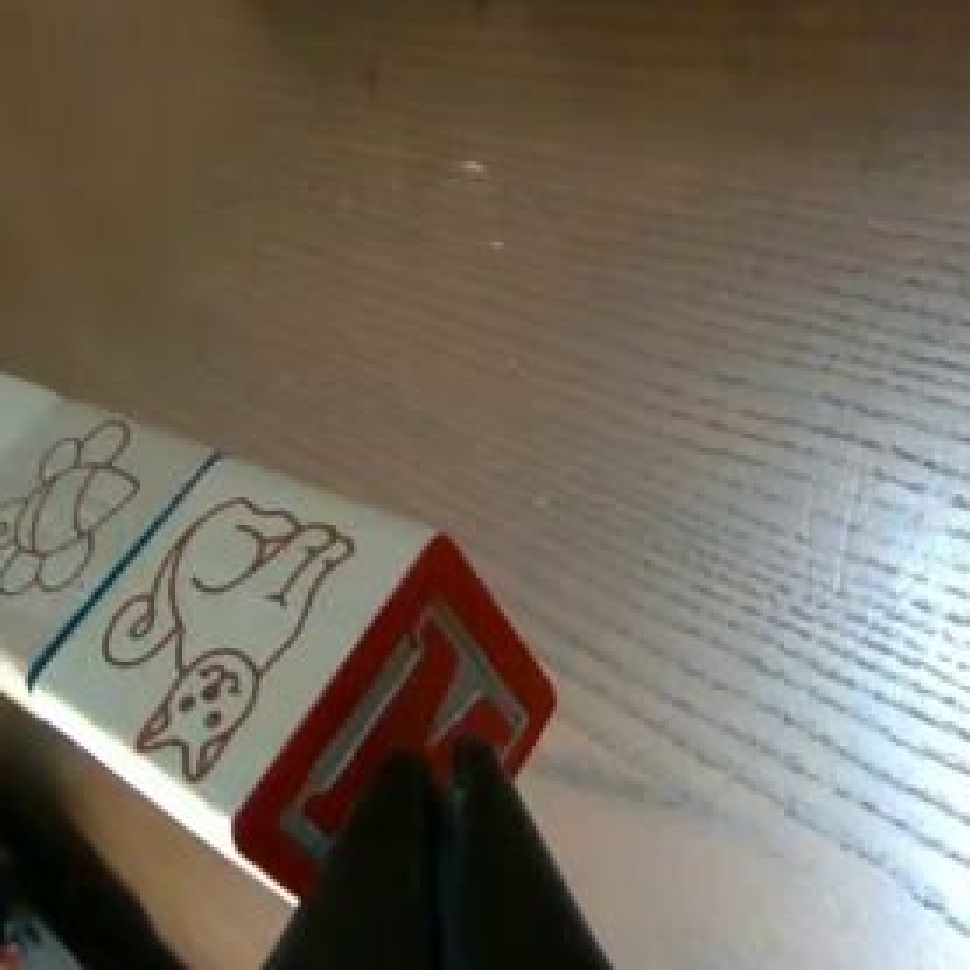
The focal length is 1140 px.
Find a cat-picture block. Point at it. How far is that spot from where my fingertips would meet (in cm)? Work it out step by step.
Where the fingertips would meet: at (407, 836), depth ≈ 9.5 cm
Cat-picture block: at (229, 621), depth ≈ 10.4 cm
Ahead = object depth - fingertip depth = 10.4 - 9.5 = 0.9 cm
Right of the fingertips ≈ -1.6 cm
Down from the fingertips ≈ -1.6 cm
Total distance = sqrt(ahead^2 + right^2 + down^2) = sqrt(0.9^2 + (-1.6)^2 + (-1.6)^2) = 2.4 cm
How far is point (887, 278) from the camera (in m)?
0.187
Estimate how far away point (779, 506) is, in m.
0.211
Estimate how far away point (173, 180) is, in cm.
33.0
